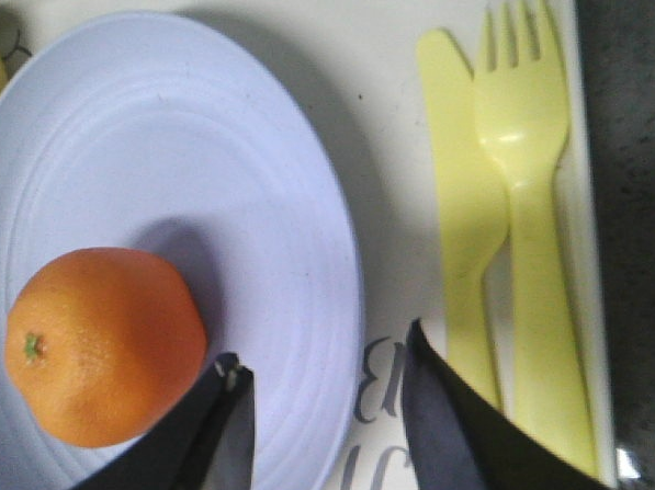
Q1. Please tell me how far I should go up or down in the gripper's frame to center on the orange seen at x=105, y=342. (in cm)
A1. down by 2.3 cm

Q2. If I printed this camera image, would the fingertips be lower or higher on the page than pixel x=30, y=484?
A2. higher

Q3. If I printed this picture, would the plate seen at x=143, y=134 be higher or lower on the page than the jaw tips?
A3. higher

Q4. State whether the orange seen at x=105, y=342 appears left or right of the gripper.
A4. left

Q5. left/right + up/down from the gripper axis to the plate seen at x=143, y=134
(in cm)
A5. left by 8.2 cm / up by 3.0 cm

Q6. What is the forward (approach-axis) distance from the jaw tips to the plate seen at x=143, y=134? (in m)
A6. 0.150 m

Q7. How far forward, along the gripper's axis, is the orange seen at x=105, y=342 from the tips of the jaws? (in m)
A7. 0.058 m

